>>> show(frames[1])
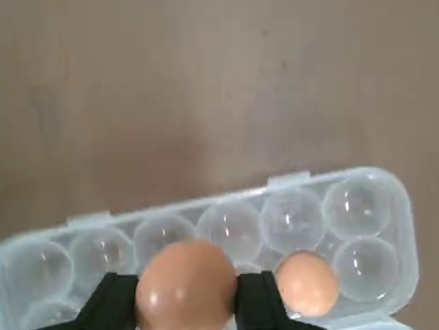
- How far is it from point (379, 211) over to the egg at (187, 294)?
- 8.0 inches
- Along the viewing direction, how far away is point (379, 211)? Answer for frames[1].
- 10.8 inches
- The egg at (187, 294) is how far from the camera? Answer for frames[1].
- 4.6 inches
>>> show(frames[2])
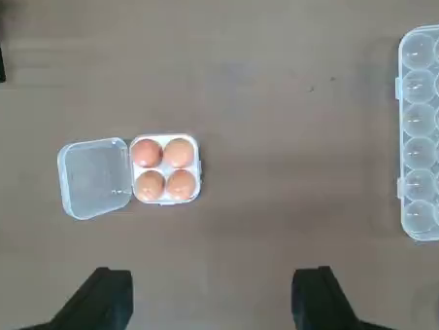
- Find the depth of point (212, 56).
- 21.9 inches
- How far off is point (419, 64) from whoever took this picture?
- 20.1 inches
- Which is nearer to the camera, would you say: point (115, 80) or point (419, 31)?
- point (419, 31)
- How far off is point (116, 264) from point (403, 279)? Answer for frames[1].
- 8.5 inches
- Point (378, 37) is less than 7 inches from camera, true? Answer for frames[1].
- no
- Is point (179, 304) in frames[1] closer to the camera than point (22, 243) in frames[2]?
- yes
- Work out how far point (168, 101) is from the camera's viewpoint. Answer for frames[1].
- 11.2 inches
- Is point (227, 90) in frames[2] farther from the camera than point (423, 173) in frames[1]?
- yes
